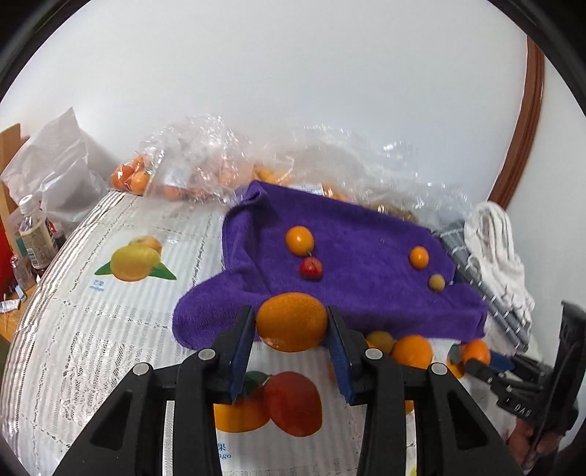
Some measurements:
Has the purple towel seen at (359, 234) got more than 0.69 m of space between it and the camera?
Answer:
No.
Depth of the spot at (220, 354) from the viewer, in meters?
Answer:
0.077 m.
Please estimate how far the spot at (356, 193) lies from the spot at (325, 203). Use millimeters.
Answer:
69 mm.
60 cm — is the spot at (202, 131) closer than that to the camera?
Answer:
Yes.
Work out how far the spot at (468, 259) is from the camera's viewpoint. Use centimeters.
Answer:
33.9 cm.
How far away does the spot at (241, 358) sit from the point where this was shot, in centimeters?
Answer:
8.2 cm.
